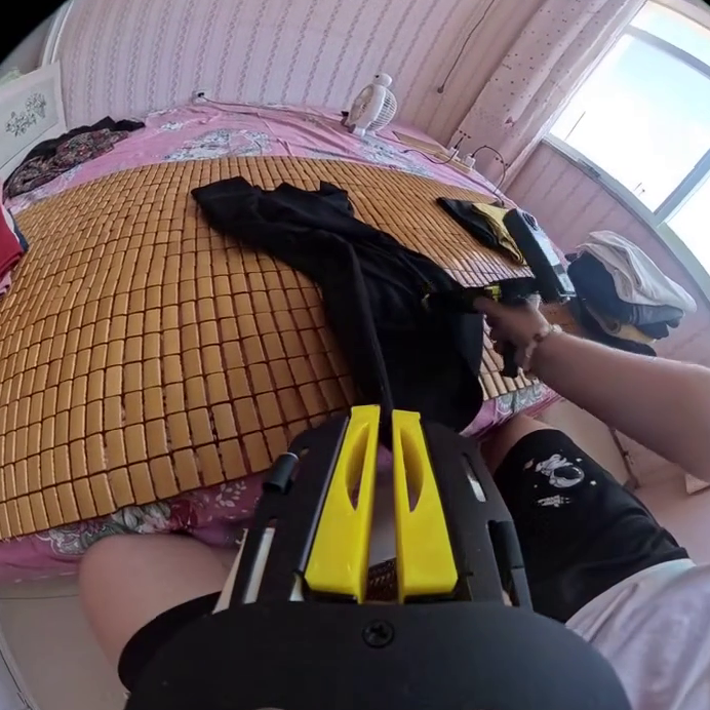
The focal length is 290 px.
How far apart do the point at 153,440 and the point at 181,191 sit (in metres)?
0.668

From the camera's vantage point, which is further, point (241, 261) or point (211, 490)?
point (241, 261)

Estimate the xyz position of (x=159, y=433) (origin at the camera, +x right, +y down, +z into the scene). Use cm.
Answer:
(-24.2, 8.4, 30.2)

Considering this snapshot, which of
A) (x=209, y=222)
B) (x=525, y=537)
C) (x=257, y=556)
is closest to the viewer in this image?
(x=257, y=556)

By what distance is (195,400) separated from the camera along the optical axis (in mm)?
339

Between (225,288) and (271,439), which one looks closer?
(271,439)

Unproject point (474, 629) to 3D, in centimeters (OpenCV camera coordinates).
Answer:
(2.2, 5.2, 3.5)

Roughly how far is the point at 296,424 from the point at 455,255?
0.634m

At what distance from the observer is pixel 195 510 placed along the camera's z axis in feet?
0.958

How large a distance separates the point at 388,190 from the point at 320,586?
1.065m

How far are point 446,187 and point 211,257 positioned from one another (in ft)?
3.558

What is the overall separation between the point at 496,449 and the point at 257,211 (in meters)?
0.654

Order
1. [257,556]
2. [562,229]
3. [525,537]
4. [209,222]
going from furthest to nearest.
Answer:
[562,229], [209,222], [525,537], [257,556]

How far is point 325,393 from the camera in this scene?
0.391m

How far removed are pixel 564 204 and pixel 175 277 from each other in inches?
94.98

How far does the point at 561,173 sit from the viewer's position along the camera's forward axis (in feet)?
5.291

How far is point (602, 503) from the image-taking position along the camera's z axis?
25.2cm

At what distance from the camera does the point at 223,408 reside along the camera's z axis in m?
0.342

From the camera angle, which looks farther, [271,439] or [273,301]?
[273,301]

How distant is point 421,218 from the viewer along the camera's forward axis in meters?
0.838

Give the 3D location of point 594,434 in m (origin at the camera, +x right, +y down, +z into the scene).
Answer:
(1.588, 0.466, 1.438)

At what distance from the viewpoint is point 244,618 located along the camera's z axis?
0.041 m

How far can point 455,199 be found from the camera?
97.9 cm
